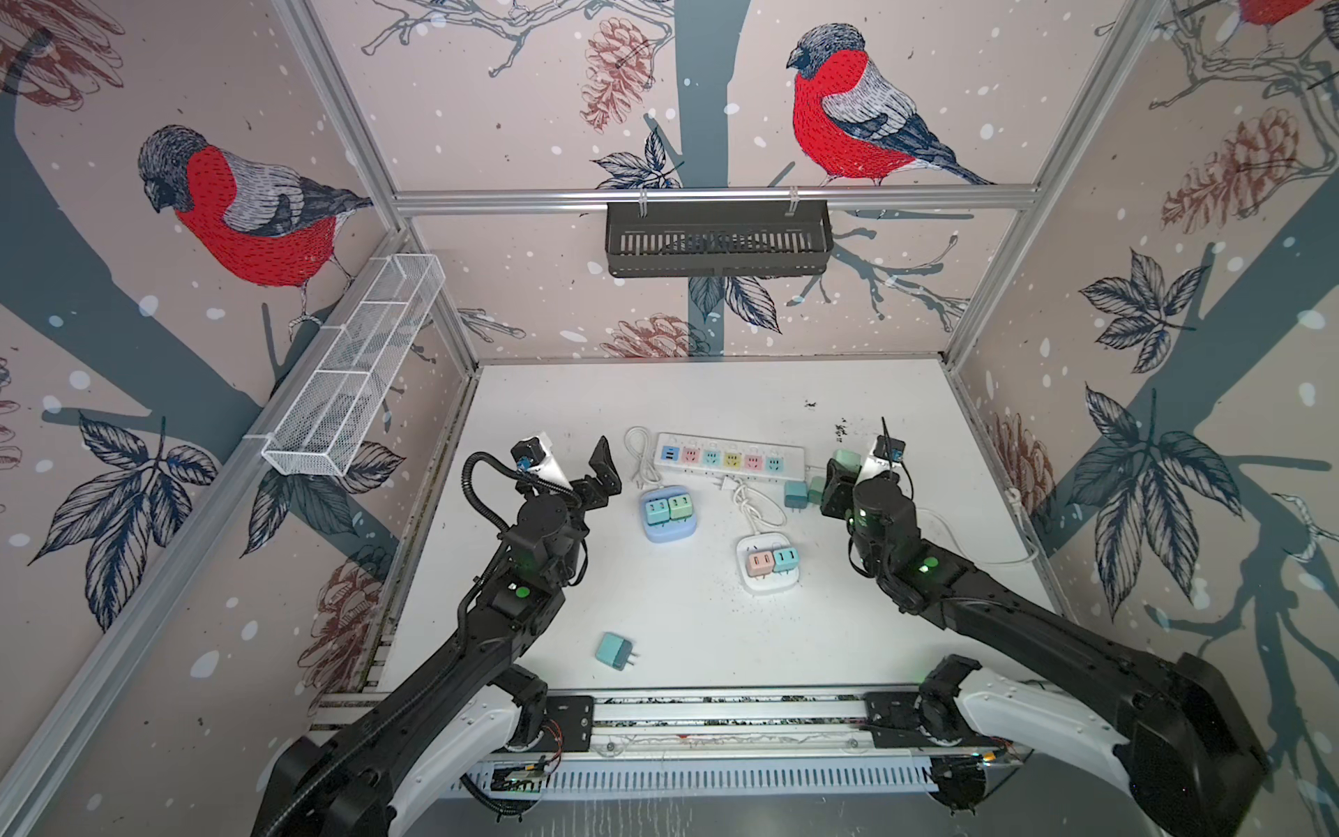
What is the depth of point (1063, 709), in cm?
53.6
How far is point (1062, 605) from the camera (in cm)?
91.2
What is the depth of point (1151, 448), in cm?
71.4
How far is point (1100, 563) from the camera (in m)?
0.83
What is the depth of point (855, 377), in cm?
121.3
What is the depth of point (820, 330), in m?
1.22
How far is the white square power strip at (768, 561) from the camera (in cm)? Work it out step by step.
True size ≈ 10.6 cm
Edges: (768, 530), (768, 592)
Size in the image = 592 - 530 = 62 px
Focal length ≈ 510 px
Depth = focal length * true size / size in the image = 510 * 10.6 / 62 = 87.2 cm
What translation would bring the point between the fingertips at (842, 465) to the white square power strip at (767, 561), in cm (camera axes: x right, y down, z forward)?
-12.1, 15.8, 0.6
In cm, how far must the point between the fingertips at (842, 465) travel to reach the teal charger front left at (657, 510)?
32.4
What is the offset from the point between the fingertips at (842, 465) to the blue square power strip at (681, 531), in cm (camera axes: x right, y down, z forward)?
-26.3, 13.3, 10.5
